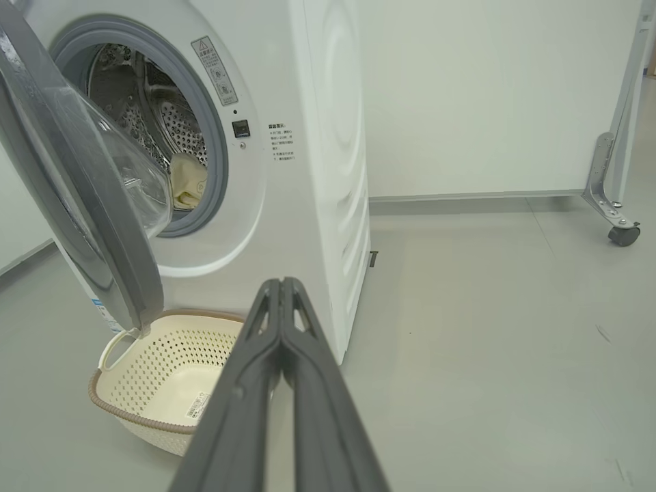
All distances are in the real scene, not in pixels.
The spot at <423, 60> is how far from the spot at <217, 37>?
69.6 cm
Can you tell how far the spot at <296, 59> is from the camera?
36.6 cm
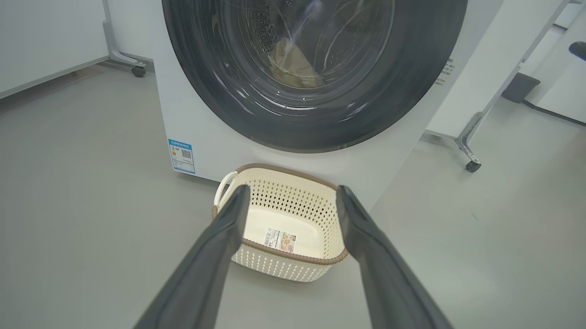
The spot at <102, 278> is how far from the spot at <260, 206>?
37.0 cm
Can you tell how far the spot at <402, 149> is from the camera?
49.3 cm
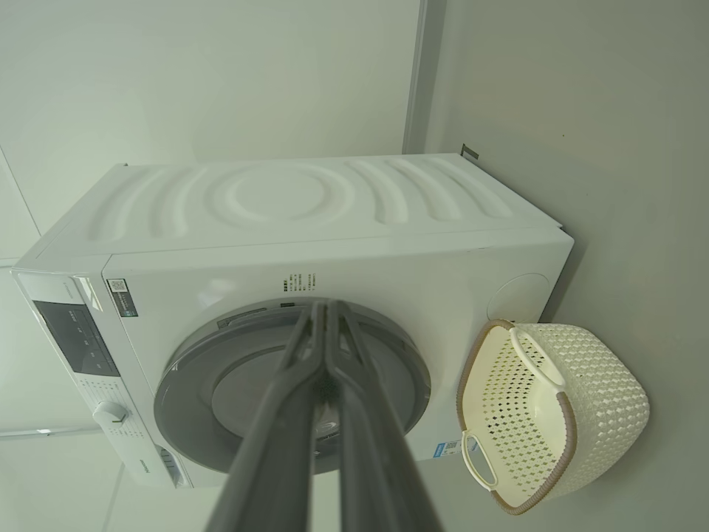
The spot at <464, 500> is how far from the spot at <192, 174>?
112.7 cm
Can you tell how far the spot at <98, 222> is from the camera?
53.1 cm
